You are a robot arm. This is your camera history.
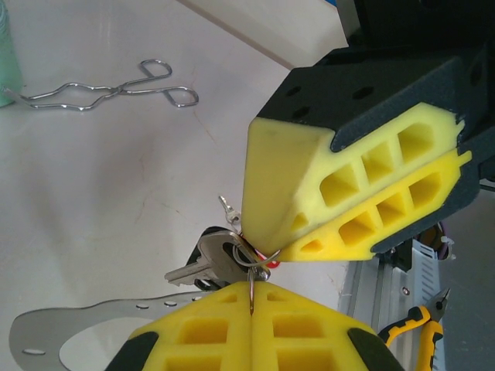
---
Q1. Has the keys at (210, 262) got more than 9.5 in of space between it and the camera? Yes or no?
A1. no

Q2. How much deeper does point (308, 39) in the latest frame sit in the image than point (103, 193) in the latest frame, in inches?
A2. Around 14.0 in deeper.

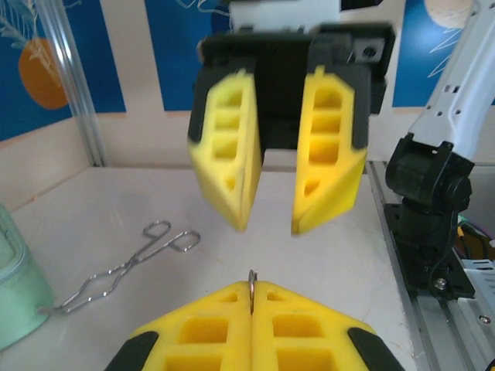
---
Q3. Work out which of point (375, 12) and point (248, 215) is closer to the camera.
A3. The closer one is point (248, 215).

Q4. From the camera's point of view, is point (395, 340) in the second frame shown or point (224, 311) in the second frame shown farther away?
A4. Point (395, 340) in the second frame shown is deeper.

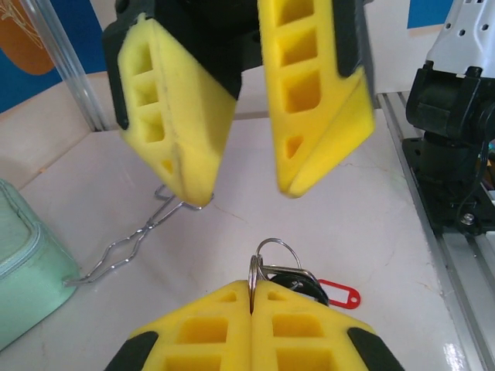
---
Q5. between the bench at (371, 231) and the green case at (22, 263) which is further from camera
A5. the bench

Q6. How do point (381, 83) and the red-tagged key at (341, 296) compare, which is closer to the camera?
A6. The red-tagged key at (341, 296), it seems.

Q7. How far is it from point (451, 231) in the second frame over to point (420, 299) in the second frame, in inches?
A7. I get 4.0 in.

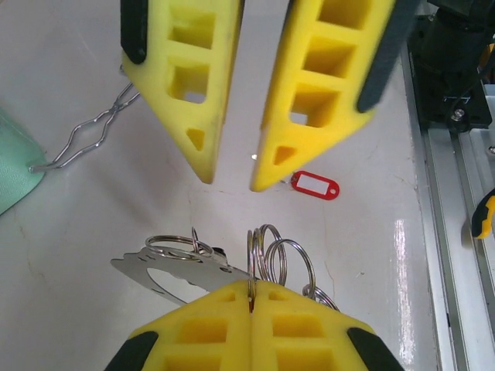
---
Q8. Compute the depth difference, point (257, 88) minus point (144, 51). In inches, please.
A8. by 12.4 in

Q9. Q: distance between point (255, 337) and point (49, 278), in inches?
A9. That's roughly 11.6 in.

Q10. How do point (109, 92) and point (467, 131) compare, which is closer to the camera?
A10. Pretty sure it's point (467, 131).

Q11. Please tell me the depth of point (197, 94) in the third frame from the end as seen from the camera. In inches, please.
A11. I'd say 5.1 in.

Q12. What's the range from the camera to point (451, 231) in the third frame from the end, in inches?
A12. Roughly 15.0 in.

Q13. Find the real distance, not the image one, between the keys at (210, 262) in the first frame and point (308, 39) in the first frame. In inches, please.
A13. I'd say 25.6 in.

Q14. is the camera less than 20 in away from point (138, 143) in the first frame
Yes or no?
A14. yes

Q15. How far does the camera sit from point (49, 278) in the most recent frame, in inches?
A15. 11.2 in from the camera.

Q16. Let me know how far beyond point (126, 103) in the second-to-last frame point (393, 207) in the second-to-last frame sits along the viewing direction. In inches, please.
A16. Around 10.9 in deeper.

